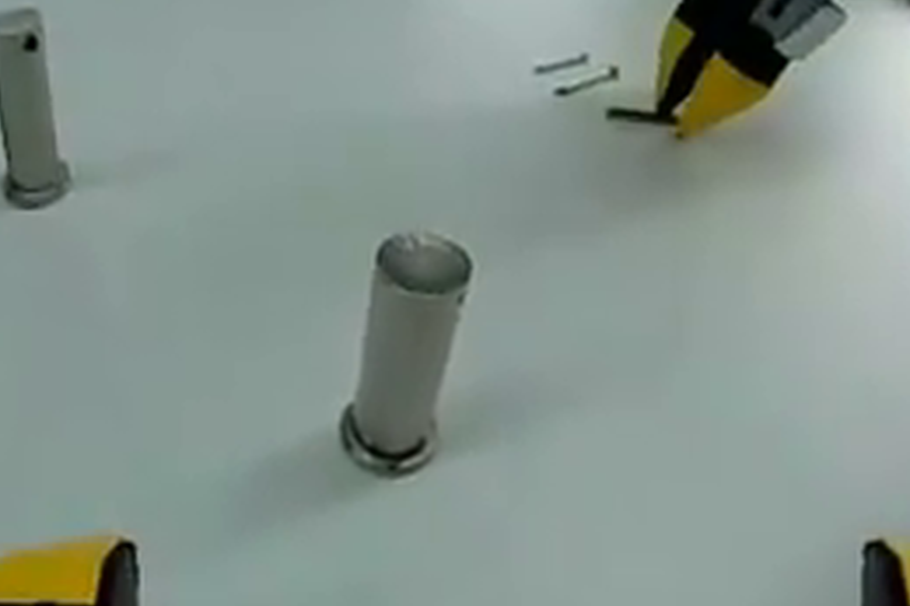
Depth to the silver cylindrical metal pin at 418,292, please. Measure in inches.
Estimated at 5.7 in.
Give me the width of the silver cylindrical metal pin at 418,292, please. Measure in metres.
0.019 m
